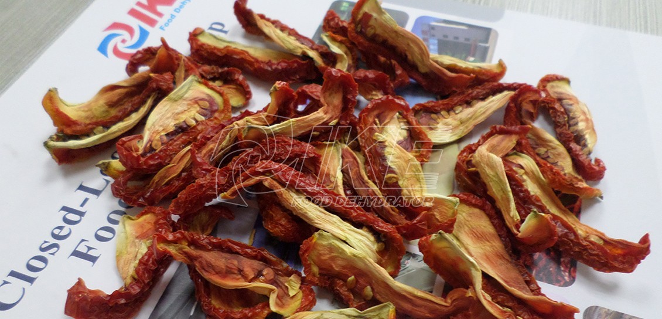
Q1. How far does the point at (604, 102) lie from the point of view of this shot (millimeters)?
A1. ~269 millimeters

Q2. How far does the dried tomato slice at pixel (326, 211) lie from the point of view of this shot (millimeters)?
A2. ~218 millimeters

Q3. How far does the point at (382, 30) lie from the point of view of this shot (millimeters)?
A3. ~262 millimeters

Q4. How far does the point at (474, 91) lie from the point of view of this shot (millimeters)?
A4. ~260 millimeters

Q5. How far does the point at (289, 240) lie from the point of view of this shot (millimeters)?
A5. ~224 millimeters

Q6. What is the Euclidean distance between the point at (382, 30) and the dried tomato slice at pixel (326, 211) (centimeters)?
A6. ~8.4 centimeters

